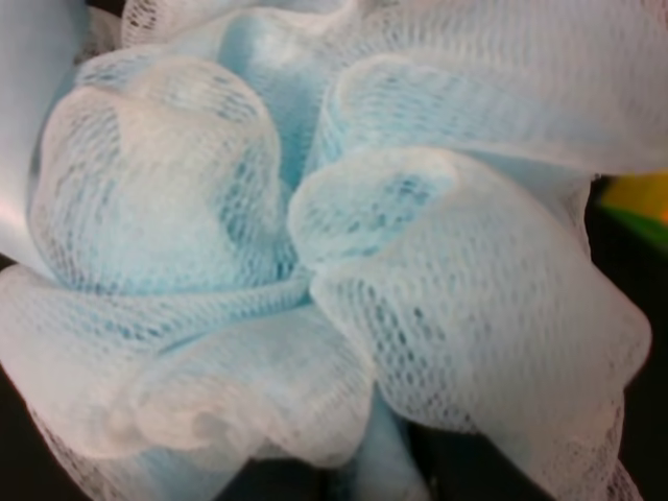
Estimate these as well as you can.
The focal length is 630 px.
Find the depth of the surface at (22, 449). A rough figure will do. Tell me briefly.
I'd estimate 30 centimetres.

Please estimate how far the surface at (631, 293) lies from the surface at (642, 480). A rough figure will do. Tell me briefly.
My estimate is 10 centimetres.

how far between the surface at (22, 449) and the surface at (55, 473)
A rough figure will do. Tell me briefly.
I get 2 centimetres.

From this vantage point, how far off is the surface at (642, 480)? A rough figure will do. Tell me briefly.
It's 33 centimetres away.

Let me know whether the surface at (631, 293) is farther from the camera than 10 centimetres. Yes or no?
Yes.

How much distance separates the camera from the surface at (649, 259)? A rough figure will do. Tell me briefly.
It's 32 centimetres away.

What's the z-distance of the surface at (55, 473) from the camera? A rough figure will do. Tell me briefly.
Estimated at 30 centimetres.

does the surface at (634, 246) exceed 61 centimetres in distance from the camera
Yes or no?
No.

